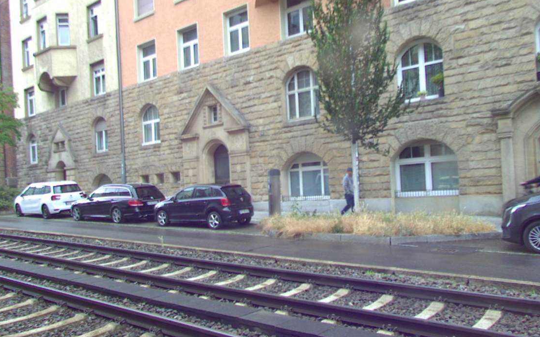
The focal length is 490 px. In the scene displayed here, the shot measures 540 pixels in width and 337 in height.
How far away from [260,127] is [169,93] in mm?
6100

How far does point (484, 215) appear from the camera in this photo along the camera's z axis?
1475 centimetres

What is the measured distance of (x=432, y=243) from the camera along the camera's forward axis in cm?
1130

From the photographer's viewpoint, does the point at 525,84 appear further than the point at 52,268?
Yes

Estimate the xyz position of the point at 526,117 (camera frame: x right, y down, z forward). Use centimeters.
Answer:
(720, -138, 1416)

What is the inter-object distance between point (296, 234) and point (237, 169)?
7958 mm

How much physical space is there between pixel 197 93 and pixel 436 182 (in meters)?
11.3

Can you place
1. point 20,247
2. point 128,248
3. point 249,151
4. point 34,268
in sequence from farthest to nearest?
point 249,151 → point 20,247 → point 128,248 → point 34,268

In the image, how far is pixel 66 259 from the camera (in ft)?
34.9

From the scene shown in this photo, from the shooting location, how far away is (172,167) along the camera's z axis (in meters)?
23.4

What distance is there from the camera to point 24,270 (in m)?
8.37

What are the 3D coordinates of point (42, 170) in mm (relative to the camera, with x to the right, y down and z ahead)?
(-15073, 115, 31422)

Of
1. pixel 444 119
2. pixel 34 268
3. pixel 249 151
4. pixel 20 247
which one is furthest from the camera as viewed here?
pixel 249 151

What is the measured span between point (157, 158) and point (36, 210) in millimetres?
6138

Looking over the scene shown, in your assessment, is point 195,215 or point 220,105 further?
point 220,105

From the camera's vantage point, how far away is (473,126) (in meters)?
15.0

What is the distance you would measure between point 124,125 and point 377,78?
52.2 ft

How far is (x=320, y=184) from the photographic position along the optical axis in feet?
62.2

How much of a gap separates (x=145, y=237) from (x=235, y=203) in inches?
121

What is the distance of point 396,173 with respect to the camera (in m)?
16.9

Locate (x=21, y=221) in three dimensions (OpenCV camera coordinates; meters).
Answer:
(-11.24, 2.36, 21.36)

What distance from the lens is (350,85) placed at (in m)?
13.1

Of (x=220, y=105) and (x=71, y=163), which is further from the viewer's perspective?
(x=71, y=163)
